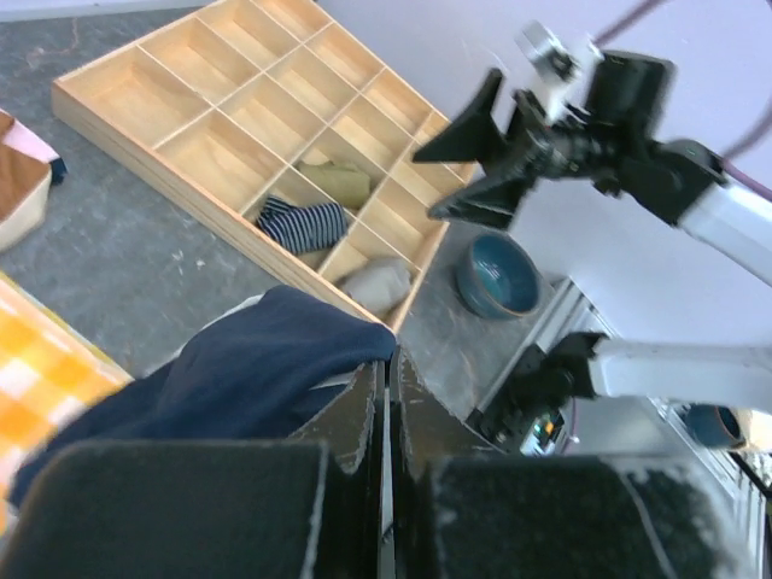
In the image, does the blue bowl at (x=497, y=276) appear up or down from the wooden tray at (x=247, y=89)?
Answer: down
To reach the blue bowl at (x=497, y=276), does the cloth at (x=304, y=229) need to go left or right, judging by the image?
Answer: right
In the picture, would the wooden tray at (x=247, y=89) be moved right or left to get to the blue bowl at (x=497, y=276)?
Answer: right
